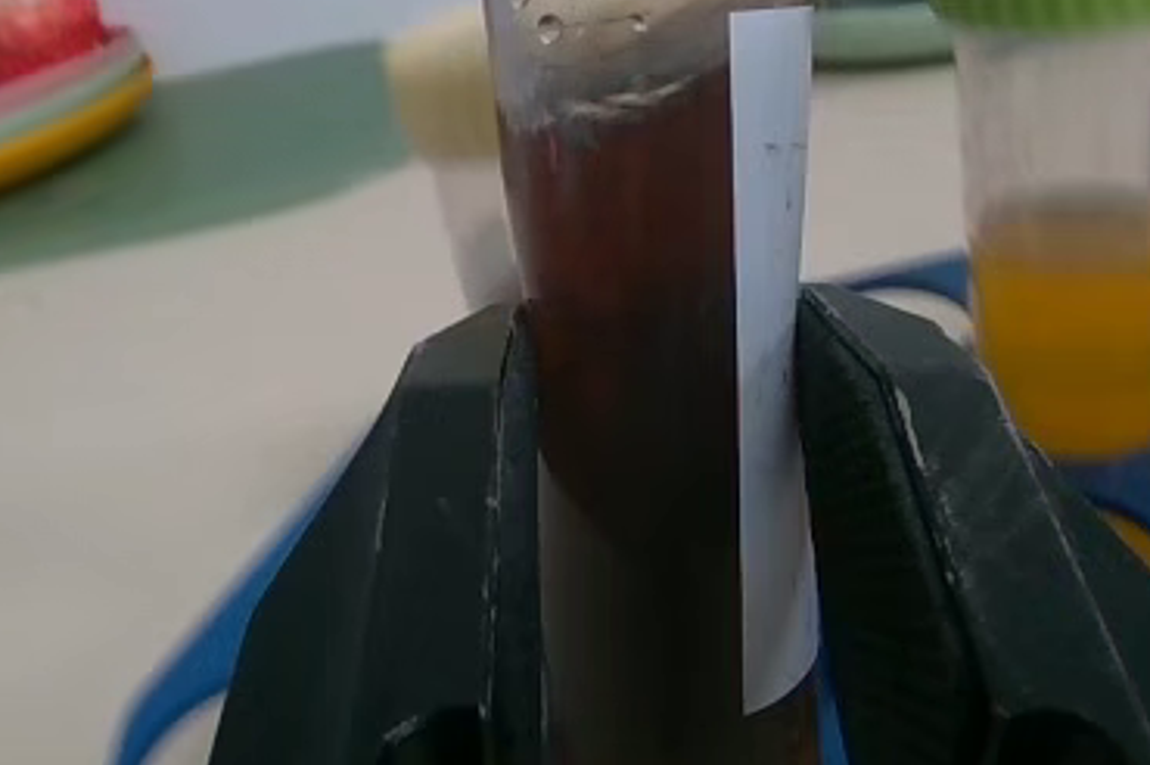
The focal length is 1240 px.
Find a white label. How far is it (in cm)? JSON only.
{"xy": [769, 38], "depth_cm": 8.6}
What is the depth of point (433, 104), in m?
0.14
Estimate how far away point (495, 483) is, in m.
0.07
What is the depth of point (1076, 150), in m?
0.15
